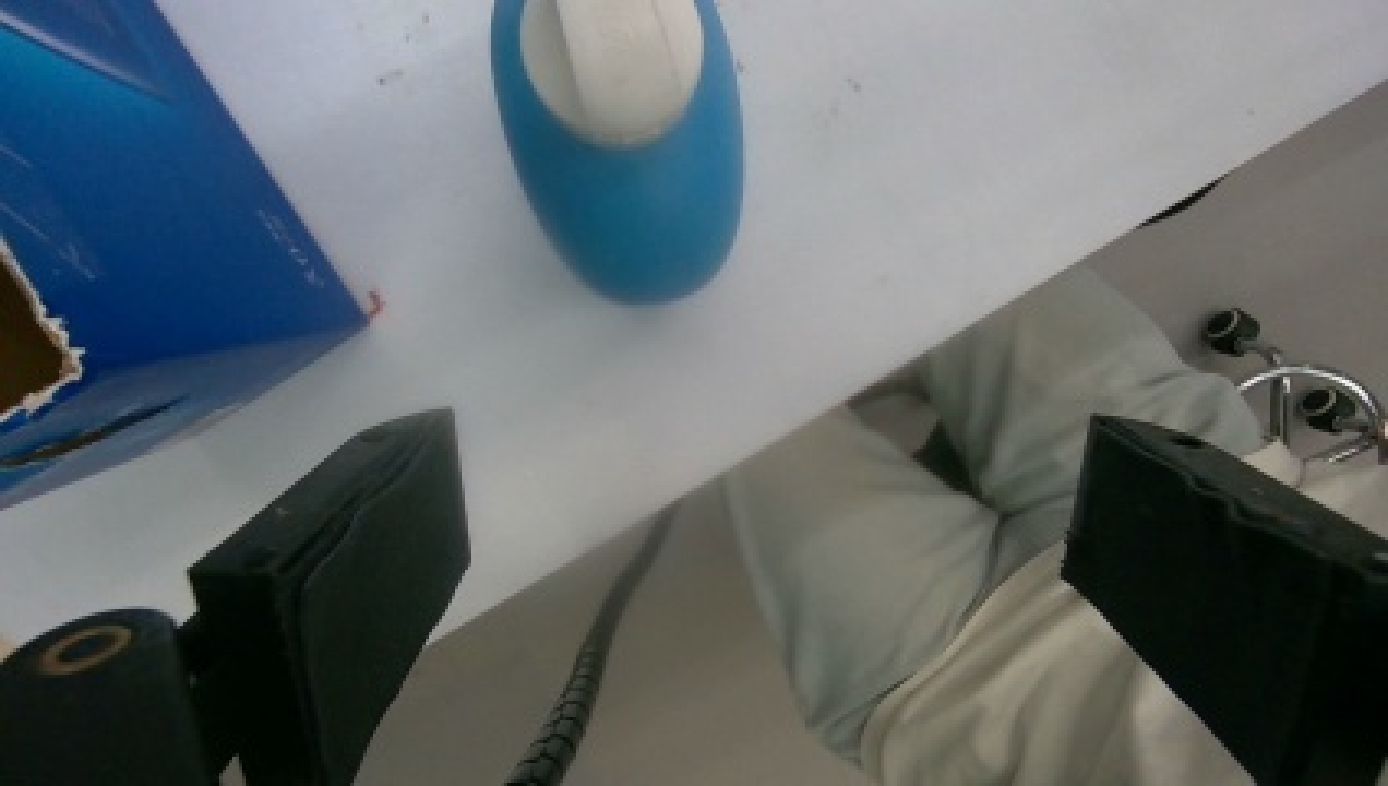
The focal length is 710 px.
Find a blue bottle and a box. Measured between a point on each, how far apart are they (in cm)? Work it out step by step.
Blue bottle: at (613, 73), depth ≈ 12.4 cm
Box: at (175, 299), depth ≈ 19.1 cm
Offset across the image ≈ 13.0 cm
Depth offset = 19.1 - 12.4 = 6.7 cm
Distance = sqrt(offset across the image^2 + depth offset^2) = sqrt(13.0^2 + 6.7^2) = 14.6 cm
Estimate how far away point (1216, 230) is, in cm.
102.1
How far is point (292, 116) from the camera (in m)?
0.294
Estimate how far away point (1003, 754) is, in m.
0.424
